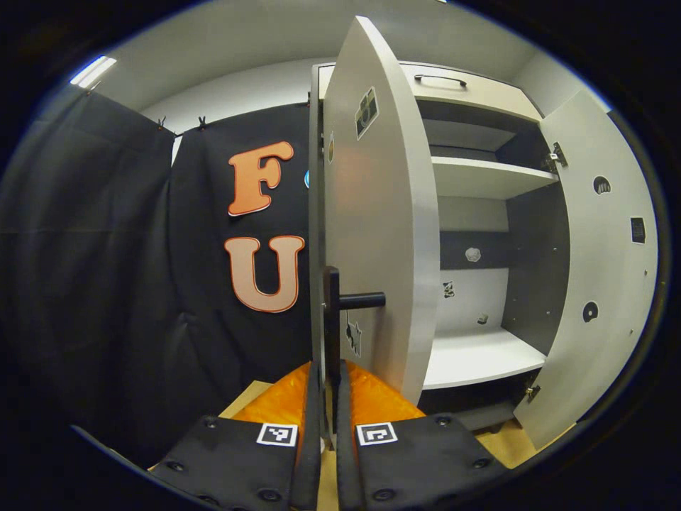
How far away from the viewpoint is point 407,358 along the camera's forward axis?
0.096 metres

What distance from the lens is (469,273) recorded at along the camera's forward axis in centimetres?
56.0

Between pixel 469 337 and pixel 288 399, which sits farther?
pixel 469 337

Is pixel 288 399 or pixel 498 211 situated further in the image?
pixel 498 211

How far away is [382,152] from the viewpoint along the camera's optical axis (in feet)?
0.387

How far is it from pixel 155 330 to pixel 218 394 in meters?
0.478

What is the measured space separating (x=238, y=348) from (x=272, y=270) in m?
0.402

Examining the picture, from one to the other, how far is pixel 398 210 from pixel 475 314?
62.9 cm

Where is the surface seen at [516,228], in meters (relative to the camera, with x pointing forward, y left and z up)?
(0.488, -0.491, 0.085)

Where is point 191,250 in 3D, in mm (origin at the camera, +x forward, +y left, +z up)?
(726, 564, 22)

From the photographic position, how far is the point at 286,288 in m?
0.704

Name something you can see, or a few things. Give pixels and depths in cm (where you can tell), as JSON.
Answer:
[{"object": "black booth curtain", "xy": [105, 284]}, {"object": "black bar handle", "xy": [333, 312], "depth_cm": 10.8}]

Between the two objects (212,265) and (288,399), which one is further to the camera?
(212,265)

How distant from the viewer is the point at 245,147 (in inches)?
27.58

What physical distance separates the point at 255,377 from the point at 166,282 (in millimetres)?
583

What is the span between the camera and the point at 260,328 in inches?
28.56

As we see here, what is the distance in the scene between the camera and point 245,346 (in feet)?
2.460

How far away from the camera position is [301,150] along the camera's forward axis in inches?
26.80
